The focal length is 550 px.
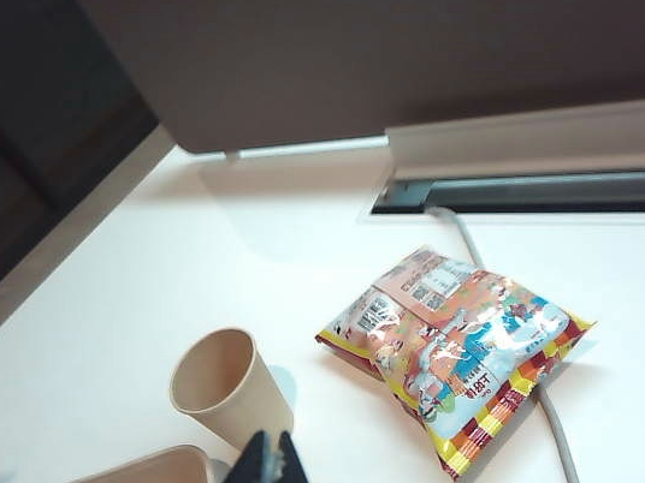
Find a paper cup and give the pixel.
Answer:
(218, 382)

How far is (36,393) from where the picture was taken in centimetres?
63.8

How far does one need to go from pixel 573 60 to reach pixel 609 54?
3.2 centimetres

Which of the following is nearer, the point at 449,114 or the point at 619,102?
the point at 619,102

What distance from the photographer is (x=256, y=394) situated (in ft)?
1.350

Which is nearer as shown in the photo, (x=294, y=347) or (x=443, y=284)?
(x=443, y=284)

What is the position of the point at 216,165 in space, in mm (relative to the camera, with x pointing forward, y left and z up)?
(913, 178, 128)

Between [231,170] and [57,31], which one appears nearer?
[231,170]

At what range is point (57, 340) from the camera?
704 millimetres

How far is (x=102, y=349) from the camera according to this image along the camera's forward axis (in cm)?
65.2

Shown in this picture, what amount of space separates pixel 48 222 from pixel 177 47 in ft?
8.870

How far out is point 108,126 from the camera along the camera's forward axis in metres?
3.364

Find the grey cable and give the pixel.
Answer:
[554,428]

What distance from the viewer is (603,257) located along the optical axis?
1.534 feet

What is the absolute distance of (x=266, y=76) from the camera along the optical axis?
0.716 metres

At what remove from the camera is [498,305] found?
392 mm

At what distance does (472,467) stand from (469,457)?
40 millimetres

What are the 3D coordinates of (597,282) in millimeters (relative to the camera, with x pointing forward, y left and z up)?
(451, -225, -34)

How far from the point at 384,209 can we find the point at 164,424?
12.92 inches
